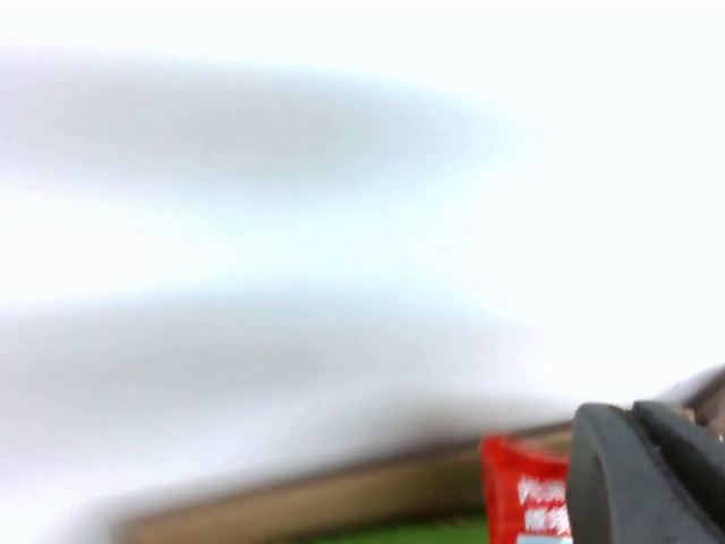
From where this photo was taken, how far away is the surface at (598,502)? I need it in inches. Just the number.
4
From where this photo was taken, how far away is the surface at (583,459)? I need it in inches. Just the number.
4
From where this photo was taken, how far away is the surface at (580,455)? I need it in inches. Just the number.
4
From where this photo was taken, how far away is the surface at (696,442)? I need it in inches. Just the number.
4
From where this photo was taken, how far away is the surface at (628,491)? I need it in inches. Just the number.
3
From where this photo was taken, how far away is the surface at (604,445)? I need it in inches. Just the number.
4
